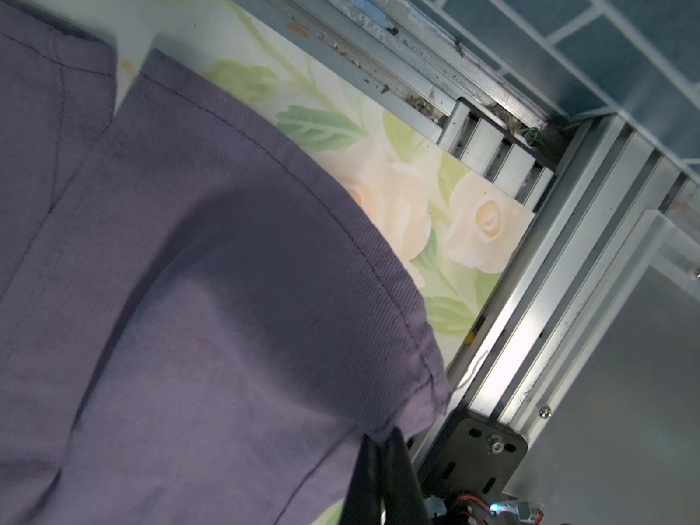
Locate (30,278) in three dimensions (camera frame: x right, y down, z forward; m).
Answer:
(-0.162, 0.008, 0.167)

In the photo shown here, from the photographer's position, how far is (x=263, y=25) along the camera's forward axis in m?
0.17

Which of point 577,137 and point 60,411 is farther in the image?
point 577,137

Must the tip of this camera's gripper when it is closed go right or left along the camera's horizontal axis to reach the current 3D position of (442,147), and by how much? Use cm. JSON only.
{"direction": "right", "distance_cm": 5.6}

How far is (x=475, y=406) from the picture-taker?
0.716 ft

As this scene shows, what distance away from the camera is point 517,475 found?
23.3cm

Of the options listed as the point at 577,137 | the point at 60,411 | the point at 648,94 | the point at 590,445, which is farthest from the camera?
the point at 590,445

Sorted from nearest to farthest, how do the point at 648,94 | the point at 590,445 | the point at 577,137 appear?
the point at 648,94, the point at 577,137, the point at 590,445

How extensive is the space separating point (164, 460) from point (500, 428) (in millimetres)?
216

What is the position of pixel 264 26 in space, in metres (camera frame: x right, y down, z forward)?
(-0.044, -0.118, 0.165)

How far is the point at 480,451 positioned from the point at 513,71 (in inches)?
9.90

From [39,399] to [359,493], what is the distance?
20.3 centimetres

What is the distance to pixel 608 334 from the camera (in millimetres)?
215

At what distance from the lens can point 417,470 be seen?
0.22 metres

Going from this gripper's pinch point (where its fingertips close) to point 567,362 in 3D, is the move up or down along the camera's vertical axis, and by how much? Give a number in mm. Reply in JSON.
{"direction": "down", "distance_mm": 21}

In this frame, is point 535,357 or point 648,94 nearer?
point 648,94

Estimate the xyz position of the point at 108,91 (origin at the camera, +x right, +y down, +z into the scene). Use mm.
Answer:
(-119, -80, 161)

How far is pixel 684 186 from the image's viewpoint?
0.641 ft

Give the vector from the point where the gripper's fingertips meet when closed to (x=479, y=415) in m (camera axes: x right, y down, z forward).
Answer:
(0.088, 0.053, 0.114)

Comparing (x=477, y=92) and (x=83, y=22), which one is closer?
(x=83, y=22)

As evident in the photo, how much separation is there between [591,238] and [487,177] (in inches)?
3.41

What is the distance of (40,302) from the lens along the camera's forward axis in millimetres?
168

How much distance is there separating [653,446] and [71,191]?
1.521 ft

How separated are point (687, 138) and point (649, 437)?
0.24 meters

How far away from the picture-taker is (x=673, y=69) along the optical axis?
0.13 meters

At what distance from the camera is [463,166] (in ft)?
0.61

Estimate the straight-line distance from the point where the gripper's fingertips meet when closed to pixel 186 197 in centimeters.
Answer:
13.9
